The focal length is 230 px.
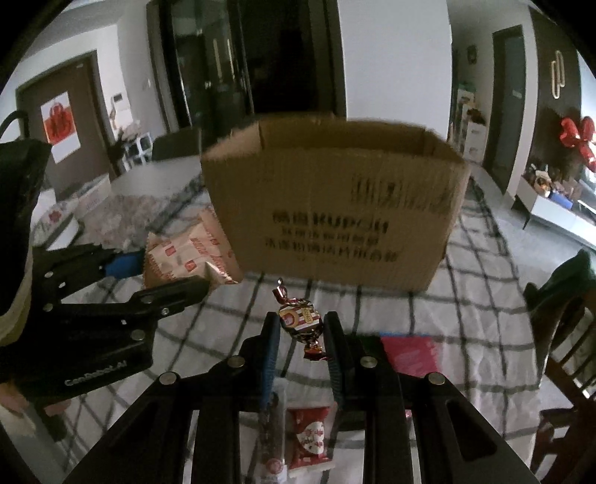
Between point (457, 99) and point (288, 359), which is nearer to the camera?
point (288, 359)

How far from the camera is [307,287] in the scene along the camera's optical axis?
0.837ft

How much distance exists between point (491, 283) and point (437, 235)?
5.90 inches

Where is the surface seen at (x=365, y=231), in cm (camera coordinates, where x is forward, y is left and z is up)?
(19.0, -5.4, 2.2)

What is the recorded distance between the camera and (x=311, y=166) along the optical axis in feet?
0.527

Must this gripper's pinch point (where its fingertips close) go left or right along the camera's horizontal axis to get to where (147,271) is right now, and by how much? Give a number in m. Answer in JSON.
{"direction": "left", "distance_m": 0.100}

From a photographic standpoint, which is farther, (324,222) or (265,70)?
(265,70)

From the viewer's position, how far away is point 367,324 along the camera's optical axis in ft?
0.701

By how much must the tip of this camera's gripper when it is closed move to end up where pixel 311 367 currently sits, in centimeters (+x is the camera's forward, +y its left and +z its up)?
(5.9, -0.8, -6.3)

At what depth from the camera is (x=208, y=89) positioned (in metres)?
1.325

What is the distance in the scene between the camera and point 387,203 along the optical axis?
16.5cm

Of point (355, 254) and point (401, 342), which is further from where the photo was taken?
point (355, 254)

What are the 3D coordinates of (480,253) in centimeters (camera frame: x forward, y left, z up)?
(25.9, -25.9, 0.4)

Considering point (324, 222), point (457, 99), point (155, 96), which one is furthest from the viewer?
point (457, 99)

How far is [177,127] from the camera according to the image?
5.208ft

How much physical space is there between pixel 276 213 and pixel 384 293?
0.142m

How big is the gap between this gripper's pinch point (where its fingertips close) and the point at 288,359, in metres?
0.089

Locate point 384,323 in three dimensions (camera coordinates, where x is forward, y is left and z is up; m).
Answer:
(0.212, -0.083, -0.067)

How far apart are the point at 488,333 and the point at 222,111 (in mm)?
1926

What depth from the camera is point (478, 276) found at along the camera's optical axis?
0.232 meters

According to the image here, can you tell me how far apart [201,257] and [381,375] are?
118 mm

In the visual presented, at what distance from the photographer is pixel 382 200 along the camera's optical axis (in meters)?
0.164

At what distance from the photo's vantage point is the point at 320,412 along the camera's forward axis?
146 mm

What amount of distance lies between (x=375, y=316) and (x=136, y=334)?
0.678 ft

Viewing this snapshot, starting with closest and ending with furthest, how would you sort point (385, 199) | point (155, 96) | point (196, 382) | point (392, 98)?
1. point (196, 382)
2. point (385, 199)
3. point (392, 98)
4. point (155, 96)

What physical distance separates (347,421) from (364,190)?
18.2 cm

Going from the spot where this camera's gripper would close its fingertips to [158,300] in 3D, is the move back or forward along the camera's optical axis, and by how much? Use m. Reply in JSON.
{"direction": "back", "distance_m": 0.029}
